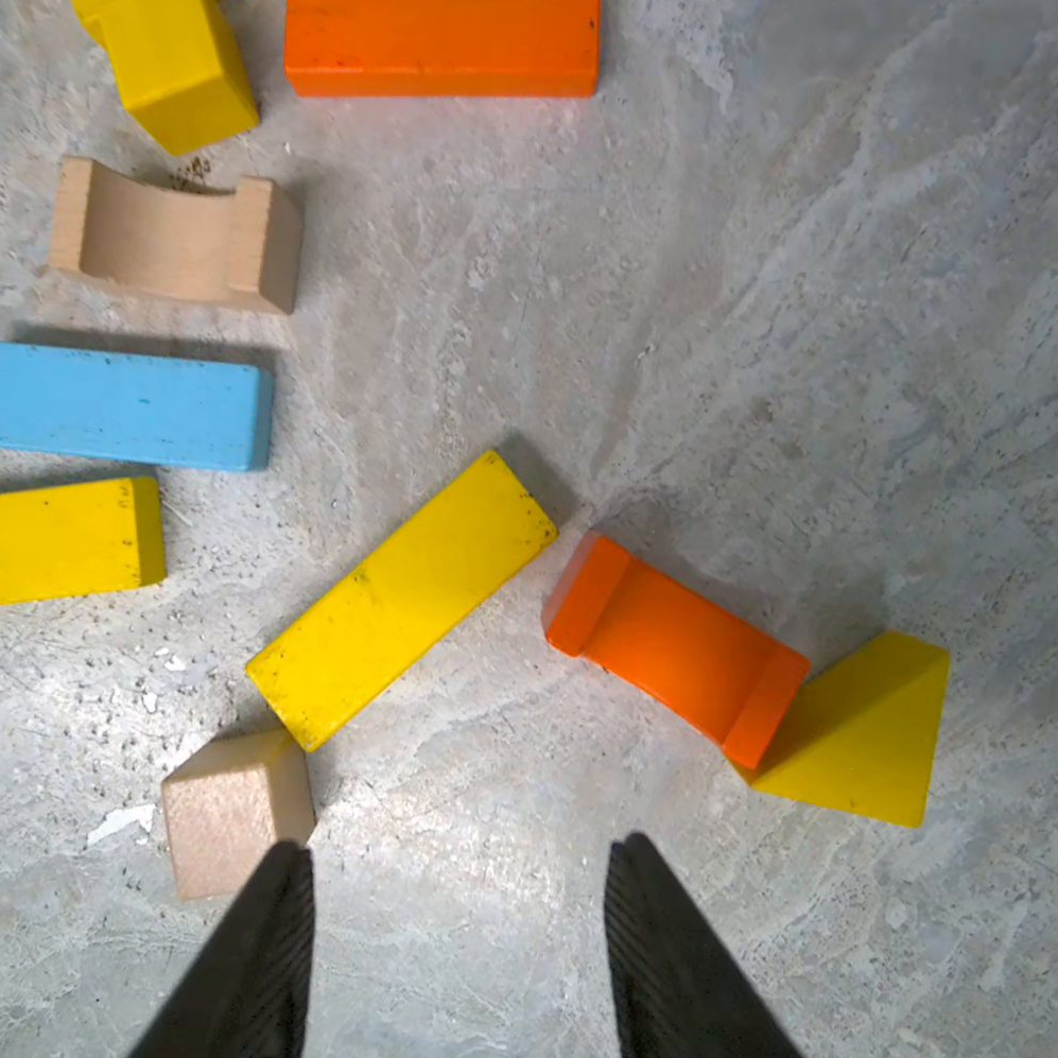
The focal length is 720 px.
**Question:** Longest side of the long yellow block located at x=478, y=531 — how long, in cm?
**Answer:** 9.0 centimetres.

**Question:** Could you tell me whether the long yellow block located at x=478, y=531 would fit into a gap 4 centimetres wide?
**Answer:** Yes.

